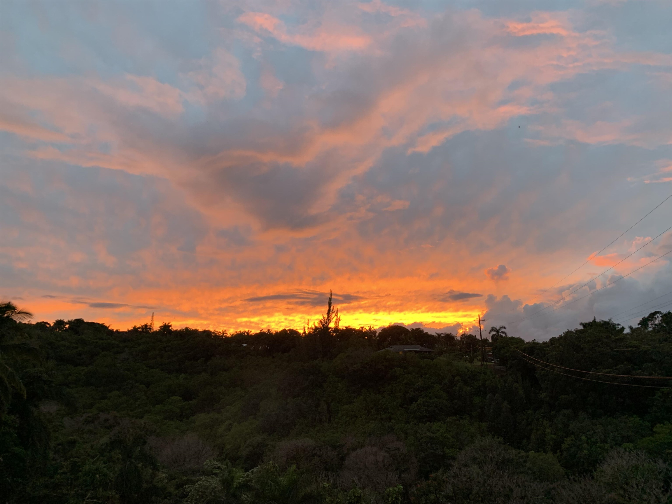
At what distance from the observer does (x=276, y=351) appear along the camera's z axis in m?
57.5

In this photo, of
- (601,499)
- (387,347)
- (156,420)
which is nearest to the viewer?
(601,499)

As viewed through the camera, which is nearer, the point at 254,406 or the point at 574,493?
the point at 574,493

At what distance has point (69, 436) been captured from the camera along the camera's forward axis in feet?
89.3

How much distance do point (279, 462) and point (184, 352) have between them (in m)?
35.6

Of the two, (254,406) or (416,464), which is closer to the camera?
(416,464)

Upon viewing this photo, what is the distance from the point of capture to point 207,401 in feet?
137

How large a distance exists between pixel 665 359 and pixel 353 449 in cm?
2209

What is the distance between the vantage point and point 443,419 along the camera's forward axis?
96.9 feet

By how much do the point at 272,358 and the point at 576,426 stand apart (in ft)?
122

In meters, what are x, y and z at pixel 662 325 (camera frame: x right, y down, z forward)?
(38.76, 8.76, 48.38)

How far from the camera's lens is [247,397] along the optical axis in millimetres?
38750

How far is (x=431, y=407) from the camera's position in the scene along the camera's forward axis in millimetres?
30312

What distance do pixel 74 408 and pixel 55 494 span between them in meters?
9.94

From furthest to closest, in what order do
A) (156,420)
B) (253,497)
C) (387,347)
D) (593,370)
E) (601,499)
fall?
(387,347), (156,420), (593,370), (253,497), (601,499)

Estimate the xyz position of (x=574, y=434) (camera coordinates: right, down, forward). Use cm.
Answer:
(1474, 1130, 2522)

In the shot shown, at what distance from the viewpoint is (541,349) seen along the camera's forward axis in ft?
118

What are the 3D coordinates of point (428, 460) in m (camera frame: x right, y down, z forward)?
(5.28, 11.87, 23.17)

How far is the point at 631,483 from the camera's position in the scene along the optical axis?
16.8 meters

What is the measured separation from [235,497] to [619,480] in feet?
59.7

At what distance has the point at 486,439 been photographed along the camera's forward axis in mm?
22641

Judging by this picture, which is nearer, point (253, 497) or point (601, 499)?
point (601, 499)

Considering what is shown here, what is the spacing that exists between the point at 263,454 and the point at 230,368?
2622 cm
